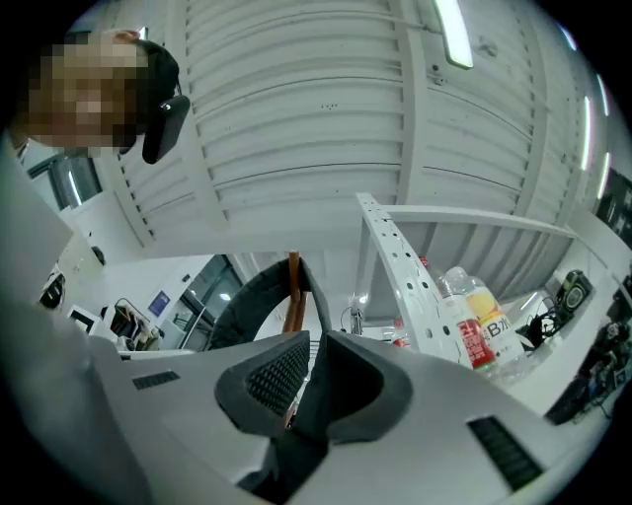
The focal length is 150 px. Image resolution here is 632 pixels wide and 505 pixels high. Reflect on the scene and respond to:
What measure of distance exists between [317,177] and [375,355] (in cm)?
135.5

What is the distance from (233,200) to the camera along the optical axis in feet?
4.514

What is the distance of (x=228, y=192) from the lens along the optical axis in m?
1.321

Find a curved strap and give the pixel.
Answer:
(243, 301)

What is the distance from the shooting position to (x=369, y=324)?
654 millimetres

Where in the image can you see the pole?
(292,291)

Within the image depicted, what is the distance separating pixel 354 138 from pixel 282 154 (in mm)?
594

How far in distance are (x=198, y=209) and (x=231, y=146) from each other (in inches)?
33.29

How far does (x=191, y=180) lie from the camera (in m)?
1.213

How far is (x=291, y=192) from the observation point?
1310 mm

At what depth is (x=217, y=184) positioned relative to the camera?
4.153 ft

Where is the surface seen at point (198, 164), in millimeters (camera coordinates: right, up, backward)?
(-1157, 885, -1112)

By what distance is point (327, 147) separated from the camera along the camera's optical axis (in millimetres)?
1056

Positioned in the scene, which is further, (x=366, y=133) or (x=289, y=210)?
(x=289, y=210)

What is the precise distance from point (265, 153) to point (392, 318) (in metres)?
1.490

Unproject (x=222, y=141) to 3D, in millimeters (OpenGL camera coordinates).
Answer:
(-833, 1000, -1010)

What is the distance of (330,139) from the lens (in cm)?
101.6

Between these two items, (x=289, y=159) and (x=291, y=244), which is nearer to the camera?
(x=289, y=159)

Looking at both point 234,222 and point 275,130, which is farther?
point 234,222
